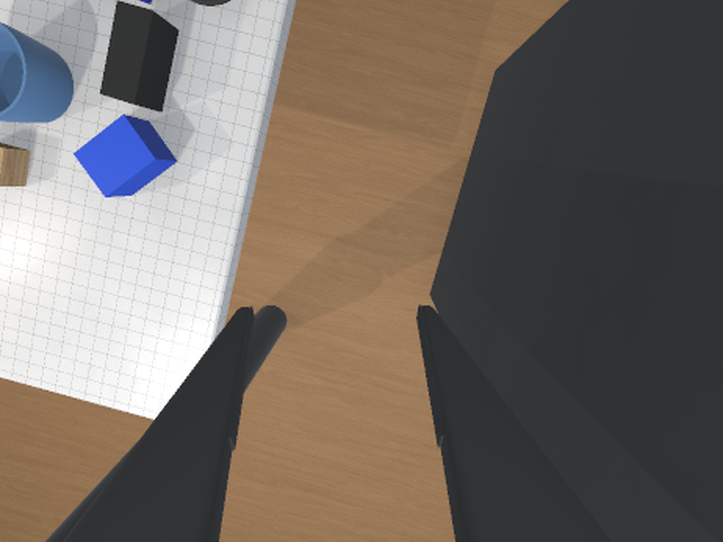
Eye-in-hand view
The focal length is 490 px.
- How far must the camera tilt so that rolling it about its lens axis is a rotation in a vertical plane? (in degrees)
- 80°
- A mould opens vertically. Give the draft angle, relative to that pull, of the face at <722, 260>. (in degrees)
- 0°
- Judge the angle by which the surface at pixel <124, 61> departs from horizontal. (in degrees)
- 0°
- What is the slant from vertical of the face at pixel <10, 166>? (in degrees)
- 1°
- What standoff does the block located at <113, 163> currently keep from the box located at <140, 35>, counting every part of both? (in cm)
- 0.9 centimetres
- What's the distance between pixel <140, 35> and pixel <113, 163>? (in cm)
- 9.1 centimetres
